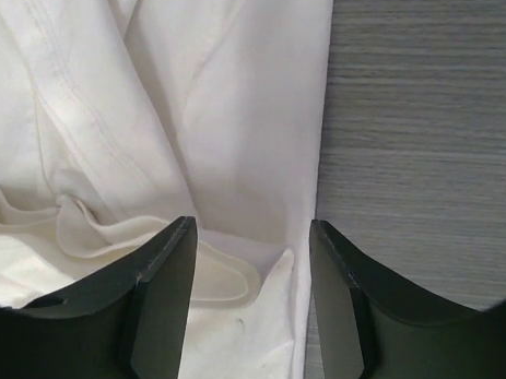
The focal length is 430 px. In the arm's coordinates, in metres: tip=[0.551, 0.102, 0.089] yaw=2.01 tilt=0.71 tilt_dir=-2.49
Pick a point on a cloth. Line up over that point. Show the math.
Cloth: pixel (180, 45)
Spot straight below the gripper: (276, 189)
Gap right in the picture ≈ -0.046 m
Gap up in the picture ≈ 0.068 m
Picture right, in the arm's axes = (cos(yaw), sin(yaw)) = (cos(2.01), sin(2.01)) = (-0.425, 0.905)
Picture up, in the arm's axes = (-sin(yaw), cos(yaw)) = (-0.905, -0.425)
Move = gap right × picture right + gap up × picture up = -0.046 × (-0.425, 0.905) + 0.068 × (-0.905, -0.425) = (-0.042, -0.071) m
New position = tip + move = (0.551, 0.102) + (-0.042, -0.071) = (0.509, 0.031) m
Length of the move = √((-0.042)² + (-0.071)²) = 0.082 m
Lined up to begin with (within 0.02 m)? 0.082 ≥ 0.02, so no
